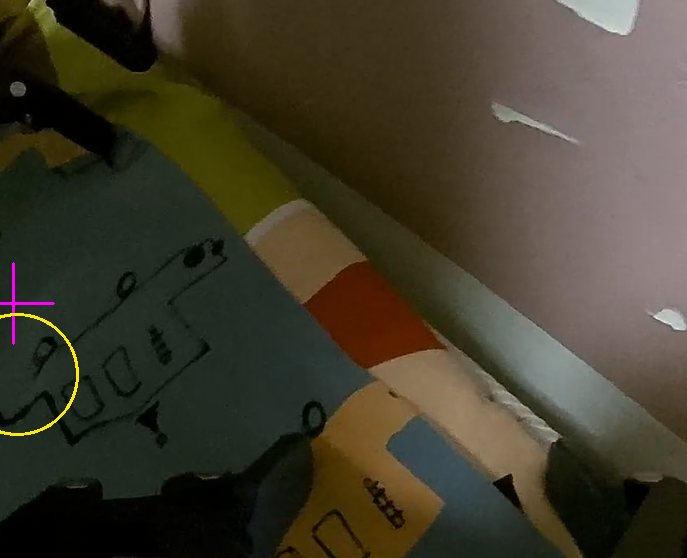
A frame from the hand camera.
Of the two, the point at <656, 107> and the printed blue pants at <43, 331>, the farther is the printed blue pants at <43, 331>.
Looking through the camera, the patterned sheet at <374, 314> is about nineteen centimetres away.
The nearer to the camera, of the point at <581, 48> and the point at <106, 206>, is the point at <581, 48>.
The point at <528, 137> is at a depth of twenty centimetres.
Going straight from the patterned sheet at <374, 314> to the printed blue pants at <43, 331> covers twelve centimetres.
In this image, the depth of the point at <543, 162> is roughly nineteen centimetres.
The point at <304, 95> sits thirty centimetres from the camera.
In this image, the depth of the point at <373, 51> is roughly twenty-four centimetres.
